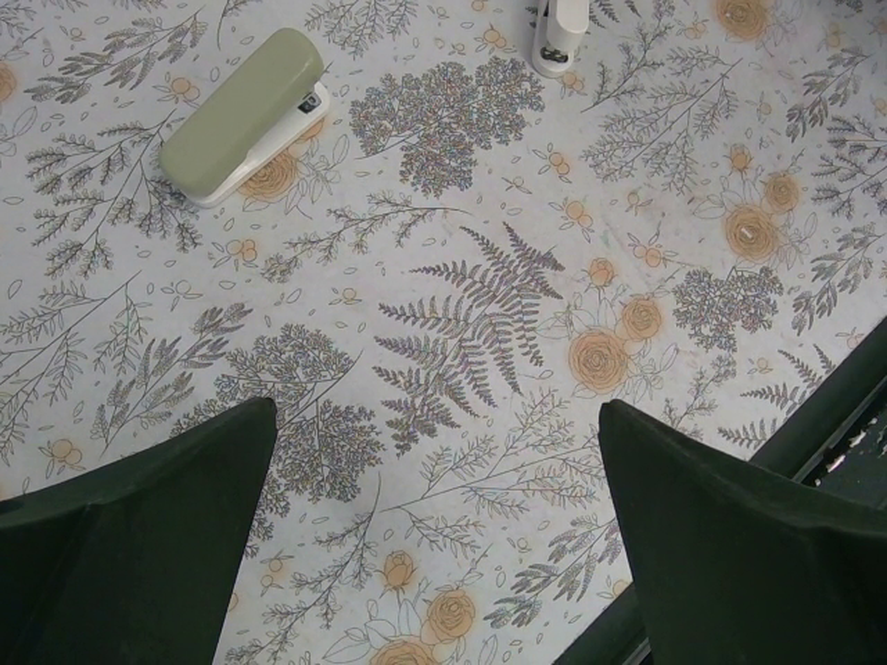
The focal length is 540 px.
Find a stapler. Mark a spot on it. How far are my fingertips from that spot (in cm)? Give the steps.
Where the fingertips would meet: pixel (432, 407), depth ~ 14.9 cm
Stapler: pixel (272, 97), depth ~ 28.2 cm
Ahead = object depth - fingertip depth = 28.2 - 14.9 = 13.3 cm
Right of the fingertips ~ -8.8 cm
Down from the fingertips ~ -14.6 cm
Straight-line distance = sqrt(ahead**2 + right**2 + down**2) = sqrt(13.3**2 + (-8.8)**2 + (-14.6)**2) = 21.6 cm
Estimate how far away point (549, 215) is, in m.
0.350
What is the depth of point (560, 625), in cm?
31.3
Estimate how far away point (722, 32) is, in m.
0.393
